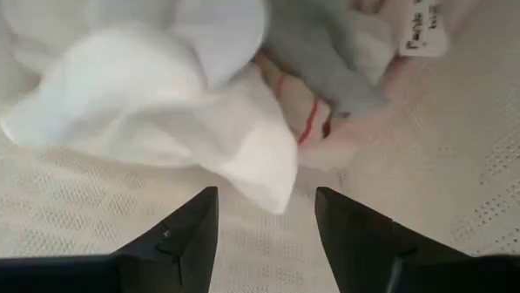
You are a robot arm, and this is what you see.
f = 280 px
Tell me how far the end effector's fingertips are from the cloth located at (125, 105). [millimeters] 72 mm in a straight line.
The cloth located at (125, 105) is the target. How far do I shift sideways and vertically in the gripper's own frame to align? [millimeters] It's 61 mm to the left and 32 mm up in the gripper's frame.
